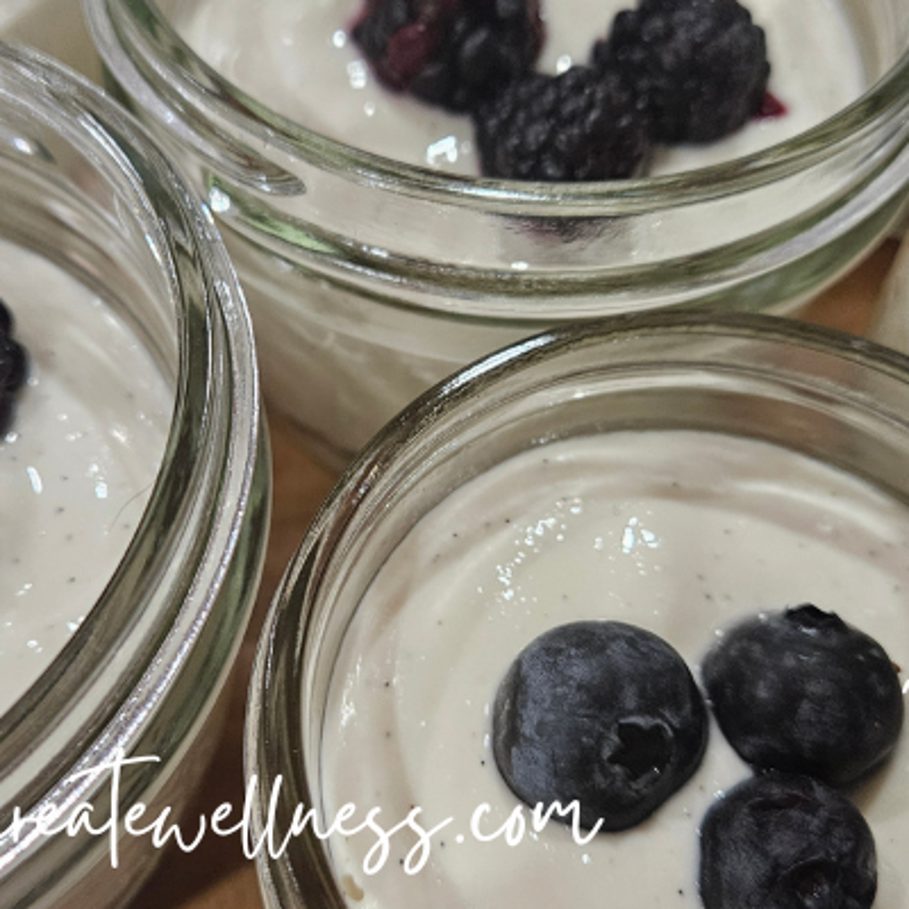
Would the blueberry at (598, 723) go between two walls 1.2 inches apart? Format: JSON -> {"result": true}
